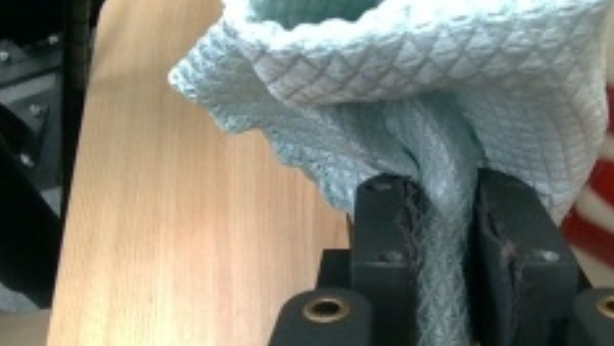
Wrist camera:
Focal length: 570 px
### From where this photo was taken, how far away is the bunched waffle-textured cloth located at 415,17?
7.3 cm.

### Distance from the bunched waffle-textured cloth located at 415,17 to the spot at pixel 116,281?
20.9 cm.

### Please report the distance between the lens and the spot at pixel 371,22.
7.4 cm.

